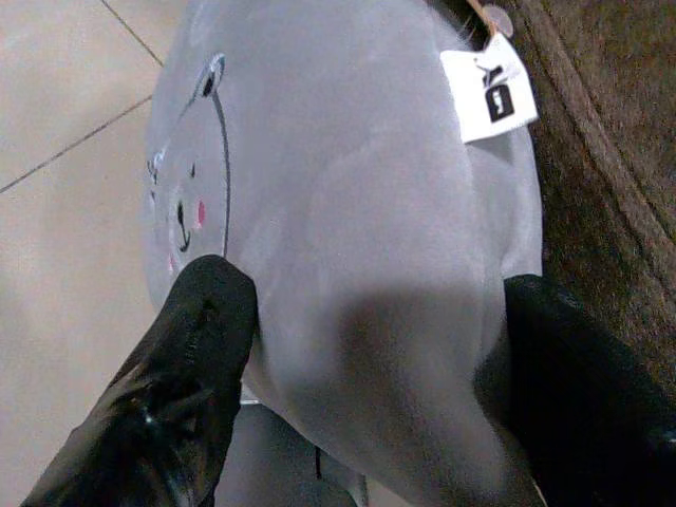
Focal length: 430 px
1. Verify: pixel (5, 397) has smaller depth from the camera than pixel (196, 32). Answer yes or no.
no
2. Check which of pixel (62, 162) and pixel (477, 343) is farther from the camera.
Farther: pixel (62, 162)
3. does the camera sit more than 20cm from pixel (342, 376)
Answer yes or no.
no
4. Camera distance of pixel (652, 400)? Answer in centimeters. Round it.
Maybe 6cm.
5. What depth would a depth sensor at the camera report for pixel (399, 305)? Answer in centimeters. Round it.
It's 7cm away.
